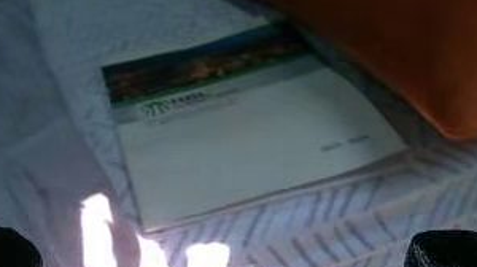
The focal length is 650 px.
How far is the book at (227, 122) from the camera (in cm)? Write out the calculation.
Real span ≈ 20.2 cm
Edges: (123, 150), (355, 89)
Span in pixels = √((355 − 123)² + (150 − 89)²) = 240 px
Distance from the camera = focal length × real span / span in pixels = 650 × 20.2 / 240 = 54.7 cm
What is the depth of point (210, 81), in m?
0.61
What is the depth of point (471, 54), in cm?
41.8
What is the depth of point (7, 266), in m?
0.09
